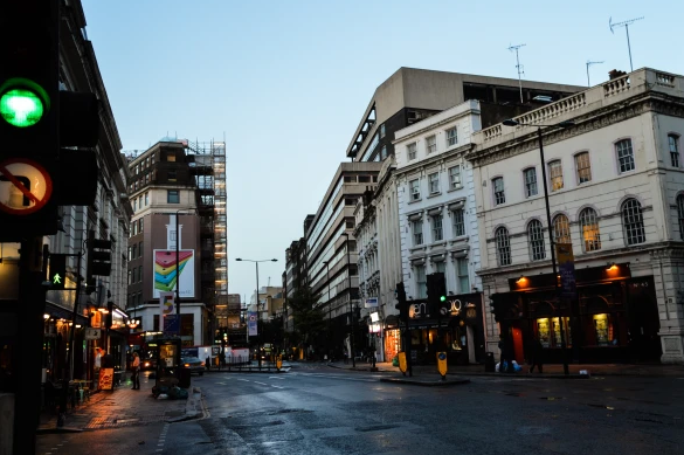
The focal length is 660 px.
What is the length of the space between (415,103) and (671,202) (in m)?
35.6

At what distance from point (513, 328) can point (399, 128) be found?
29961 mm

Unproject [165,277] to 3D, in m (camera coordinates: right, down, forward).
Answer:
(-15.18, 4.31, 57.32)

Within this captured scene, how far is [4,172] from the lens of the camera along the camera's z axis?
404cm

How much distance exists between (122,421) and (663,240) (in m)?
27.1

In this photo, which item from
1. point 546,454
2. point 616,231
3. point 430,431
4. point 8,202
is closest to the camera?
point 8,202

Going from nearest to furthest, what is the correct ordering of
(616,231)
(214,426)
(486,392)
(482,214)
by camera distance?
1. (214,426)
2. (486,392)
3. (616,231)
4. (482,214)

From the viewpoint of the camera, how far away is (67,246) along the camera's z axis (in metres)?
28.7

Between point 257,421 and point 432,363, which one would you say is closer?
point 257,421

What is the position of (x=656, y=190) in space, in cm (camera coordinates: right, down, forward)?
(1611, -192, 3389)

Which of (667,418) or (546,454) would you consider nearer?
(546,454)

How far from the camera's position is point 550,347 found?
39.7 meters

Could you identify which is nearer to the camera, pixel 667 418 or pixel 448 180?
pixel 667 418

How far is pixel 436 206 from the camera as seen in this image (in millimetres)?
48010

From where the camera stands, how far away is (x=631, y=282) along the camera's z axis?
1375 inches

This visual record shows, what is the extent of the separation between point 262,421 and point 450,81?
57.9 meters

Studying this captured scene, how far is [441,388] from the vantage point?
24.6m

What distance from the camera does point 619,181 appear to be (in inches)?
1413

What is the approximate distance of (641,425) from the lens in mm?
12329

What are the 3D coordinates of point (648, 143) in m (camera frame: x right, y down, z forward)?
(15.95, -4.39, 34.41)

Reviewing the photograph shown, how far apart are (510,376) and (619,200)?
40.5 ft

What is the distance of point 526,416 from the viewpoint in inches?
563

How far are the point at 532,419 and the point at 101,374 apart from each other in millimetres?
25843
